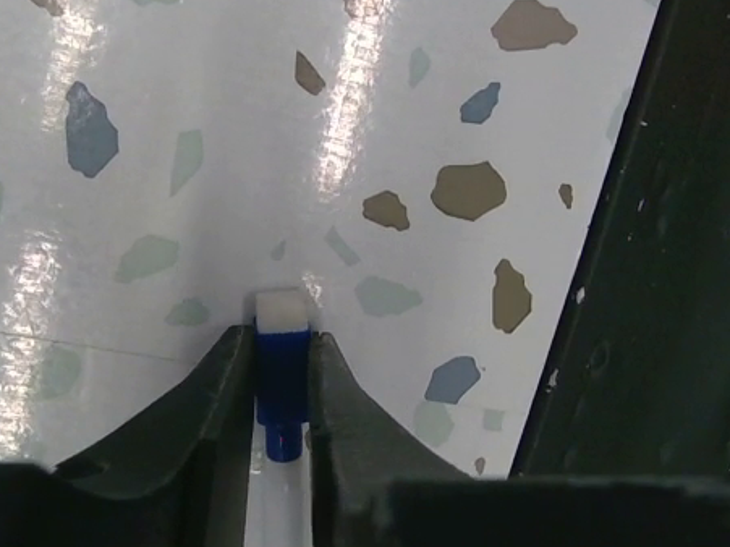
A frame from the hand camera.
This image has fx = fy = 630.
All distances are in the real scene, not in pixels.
* **the spot at pixel (606, 182) / the spot at pixel (41, 152) distance:** 0.135 metres
* **measured depth of the spot at pixel (41, 152):** 0.129 metres
* **line length the spot at pixel (148, 52) to the spot at pixel (465, 13):** 0.072 metres
* **the spot at pixel (301, 403)–the spot at pixel (577, 198) distance:** 0.085 metres
* **measured depth of the spot at pixel (148, 52):** 0.129 metres
* **additional distance the spot at pixel (577, 198) beyond the spot at pixel (335, 437):** 0.077 metres
